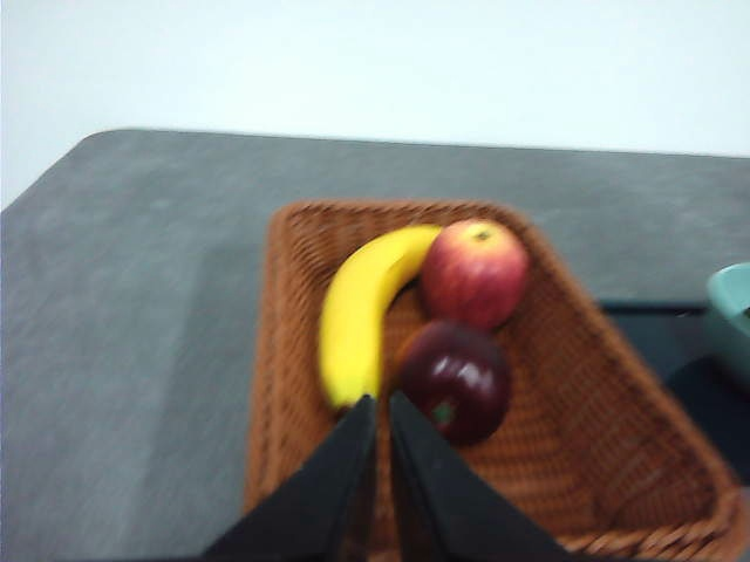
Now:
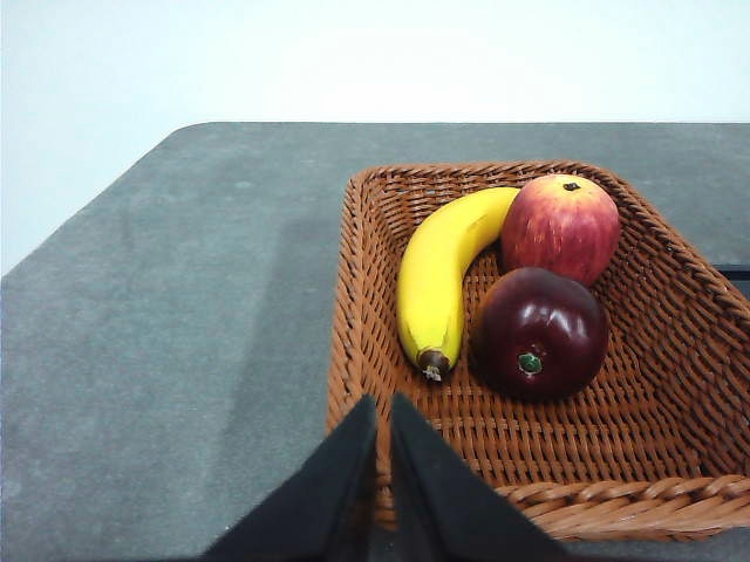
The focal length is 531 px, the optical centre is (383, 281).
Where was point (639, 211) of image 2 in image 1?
[544, 257]
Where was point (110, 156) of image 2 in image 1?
[14, 159]
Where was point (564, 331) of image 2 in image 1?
[472, 385]
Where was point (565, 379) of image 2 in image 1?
[473, 427]
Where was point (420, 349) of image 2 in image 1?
[340, 397]
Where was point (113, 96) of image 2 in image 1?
[18, 97]
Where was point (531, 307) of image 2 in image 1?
[444, 362]
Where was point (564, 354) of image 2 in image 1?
[472, 405]
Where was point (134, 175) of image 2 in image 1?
[41, 188]
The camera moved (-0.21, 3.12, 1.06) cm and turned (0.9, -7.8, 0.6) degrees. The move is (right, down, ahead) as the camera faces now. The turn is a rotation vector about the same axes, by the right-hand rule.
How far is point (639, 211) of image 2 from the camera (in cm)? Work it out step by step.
In image 1: (544, 257)
Lens distortion: small
With the camera's turn undone = (544, 257) rotated by (-0.9, 7.8, -0.6) degrees = (626, 262)
Parallax in y = 262 - 211 = 51 px
Pixels from centre = 262 - 281 = -19 px
Depth = (focal length · move down - pixels from centre · move ahead) / parallax = (531 · 3.12 - (-19) · 1.06) / 51 = (1656.72 - (-20.14)) / 51 = 1676.86 / 51 = 32.9 cm
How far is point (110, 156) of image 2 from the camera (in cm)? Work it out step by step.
In image 1: (14, 159)
Lens distortion: small
With the camera's turn undone = (14, 159) rotated by (-0.9, 7.8, -0.6) degrees = (112, 180)
Parallax in y = 180 - 156 = 24 px
Pixels from centre = 180 - 281 = -101 px
Depth = (focal length · move down - pixels from centre · move ahead) / parallax = (531 · 3.12 - (-101) · 1.06) / 24 = (1656.72 - (-107.06)) / 24 = 1763.78 / 24 = 73.5 cm
